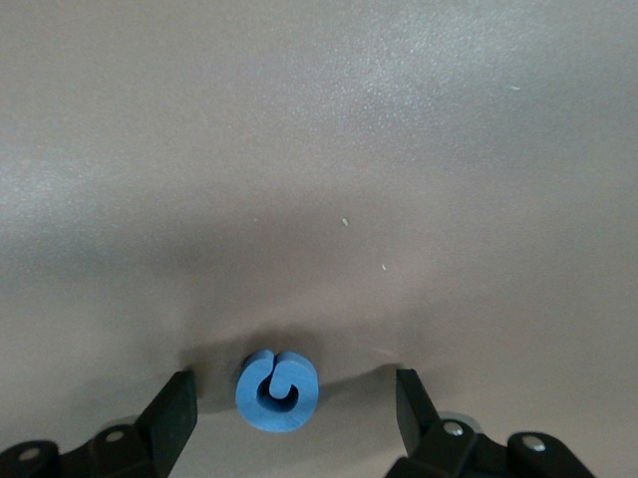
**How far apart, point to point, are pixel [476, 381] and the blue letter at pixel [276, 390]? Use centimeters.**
8.0 centimeters or so.

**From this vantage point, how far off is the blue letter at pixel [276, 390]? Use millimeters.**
It's 141 millimeters away.

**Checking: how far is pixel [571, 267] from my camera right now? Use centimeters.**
14.7 centimeters.

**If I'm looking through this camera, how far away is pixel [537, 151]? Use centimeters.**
Looks like 13.7 centimeters.

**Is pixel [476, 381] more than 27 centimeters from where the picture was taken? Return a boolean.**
false

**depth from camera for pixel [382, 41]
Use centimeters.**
Roughly 12.6 centimeters from the viewpoint.

